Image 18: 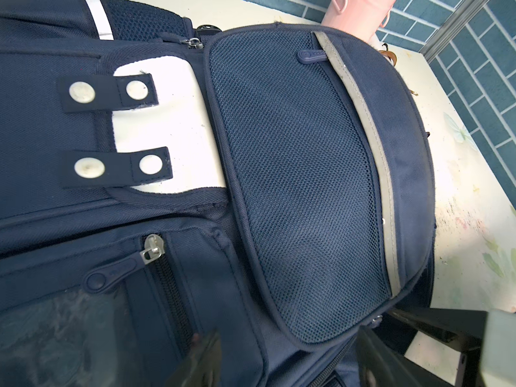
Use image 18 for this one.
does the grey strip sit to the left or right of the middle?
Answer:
right
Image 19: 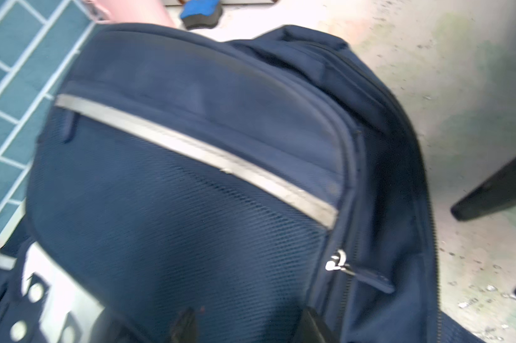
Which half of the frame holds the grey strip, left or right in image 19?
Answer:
left
